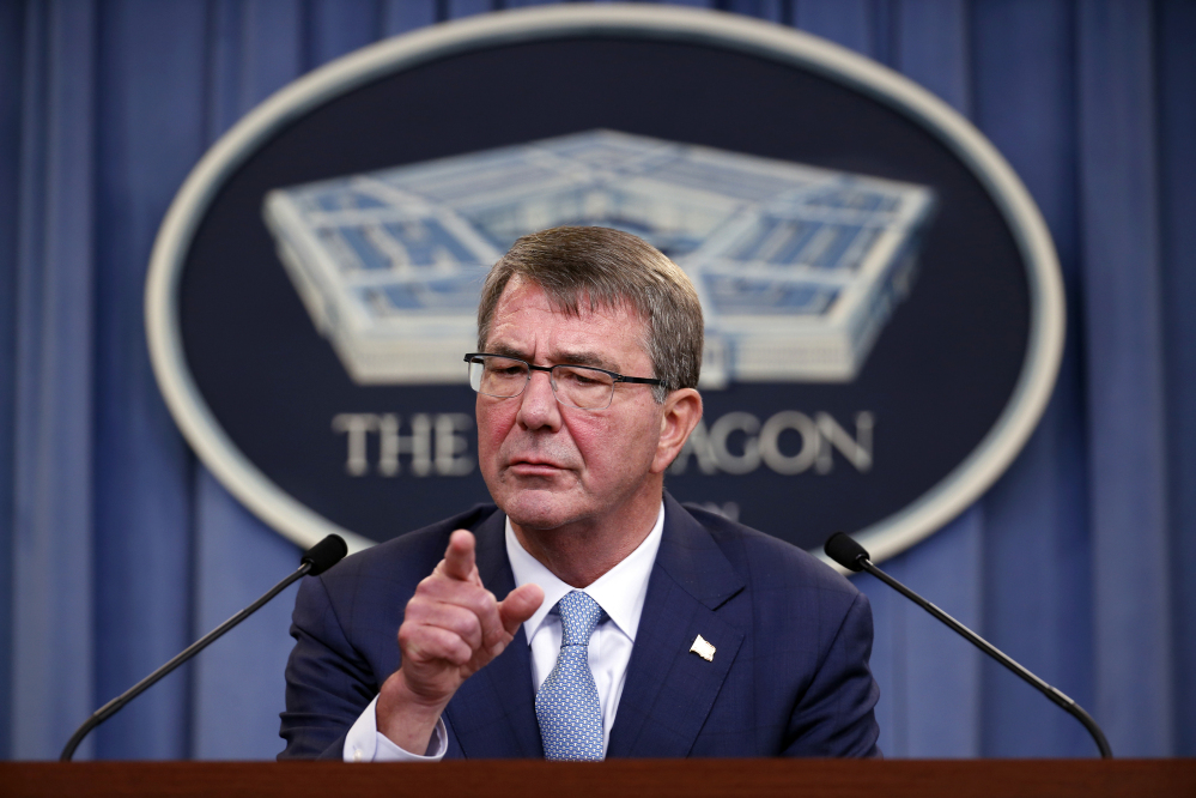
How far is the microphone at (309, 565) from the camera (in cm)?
408.0
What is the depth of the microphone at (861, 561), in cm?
408.4
